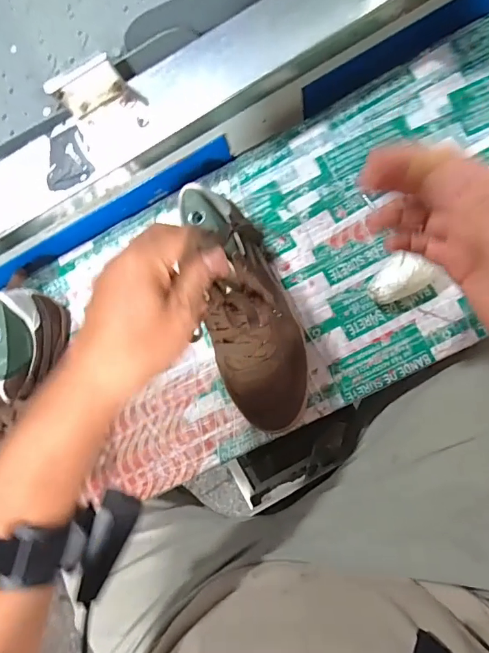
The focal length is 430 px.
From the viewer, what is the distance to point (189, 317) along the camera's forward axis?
11.60 inches

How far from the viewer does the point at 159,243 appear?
0.972ft

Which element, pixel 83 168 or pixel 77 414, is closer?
pixel 77 414

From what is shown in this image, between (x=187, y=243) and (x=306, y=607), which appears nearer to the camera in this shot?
(x=187, y=243)

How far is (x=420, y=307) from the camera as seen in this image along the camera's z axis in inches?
18.88

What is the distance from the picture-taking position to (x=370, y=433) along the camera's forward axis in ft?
1.678

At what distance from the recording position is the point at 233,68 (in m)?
0.457

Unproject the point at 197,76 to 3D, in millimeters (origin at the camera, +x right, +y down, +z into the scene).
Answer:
(-50, -264, 457)

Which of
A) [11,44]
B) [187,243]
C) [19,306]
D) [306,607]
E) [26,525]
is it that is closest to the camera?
[26,525]

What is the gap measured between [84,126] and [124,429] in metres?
0.345

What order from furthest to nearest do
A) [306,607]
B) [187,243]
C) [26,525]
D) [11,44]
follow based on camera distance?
[11,44], [306,607], [187,243], [26,525]

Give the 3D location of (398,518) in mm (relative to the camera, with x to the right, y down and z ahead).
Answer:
(157, 196, 442)

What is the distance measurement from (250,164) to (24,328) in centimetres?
31.5

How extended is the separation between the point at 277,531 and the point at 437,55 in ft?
1.866

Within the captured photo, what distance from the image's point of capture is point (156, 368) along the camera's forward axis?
0.925 ft

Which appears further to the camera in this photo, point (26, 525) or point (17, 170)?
point (17, 170)

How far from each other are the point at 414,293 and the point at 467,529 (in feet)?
0.778

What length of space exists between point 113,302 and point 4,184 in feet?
1.007

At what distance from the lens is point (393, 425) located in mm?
490

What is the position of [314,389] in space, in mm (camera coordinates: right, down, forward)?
(80, 72, 490)

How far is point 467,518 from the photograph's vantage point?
1.350 ft

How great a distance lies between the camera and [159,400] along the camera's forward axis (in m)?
0.519

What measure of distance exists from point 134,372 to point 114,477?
0.304 meters
